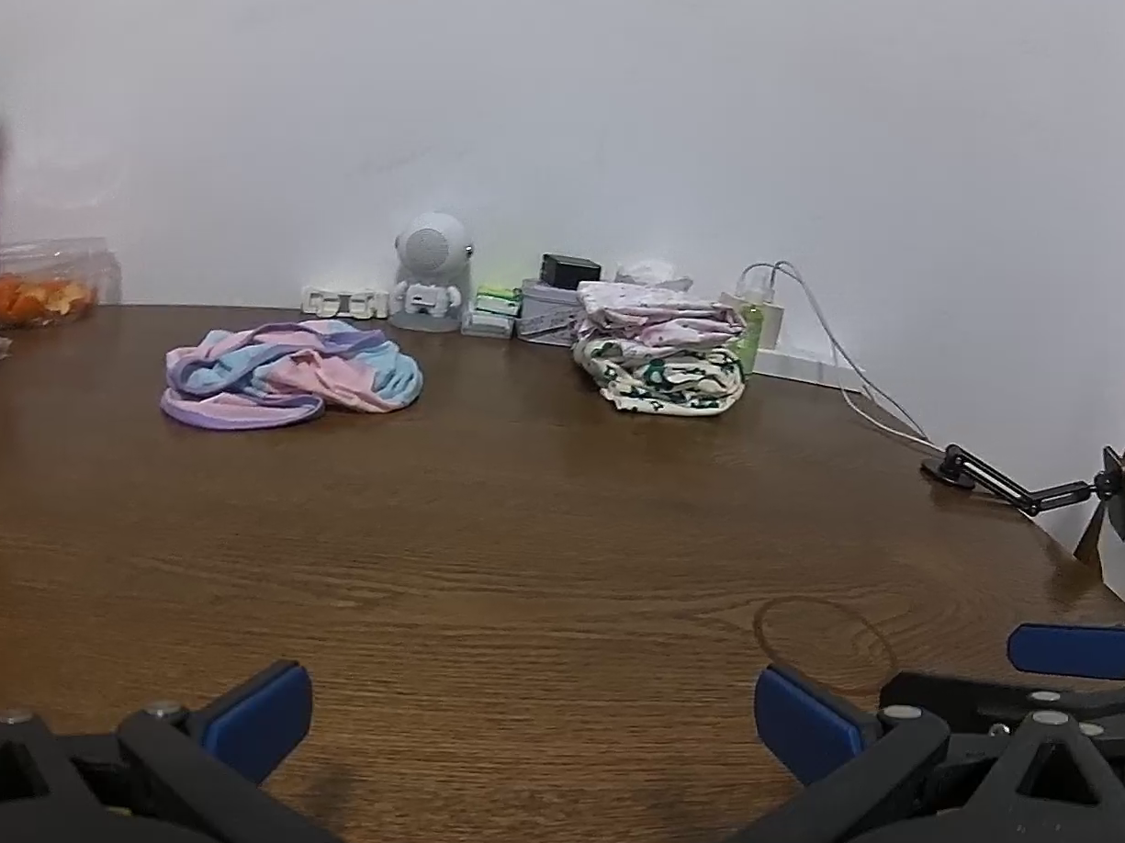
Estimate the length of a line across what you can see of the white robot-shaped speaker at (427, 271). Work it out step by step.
Real size ≈ 7.4 cm
Opposite edges: (399, 268), (464, 275)
Size in pixels = √((464 − 399)² + (275 − 268)²) = 65 px
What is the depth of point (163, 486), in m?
0.353
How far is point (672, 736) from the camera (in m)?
0.244
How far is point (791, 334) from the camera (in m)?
0.833
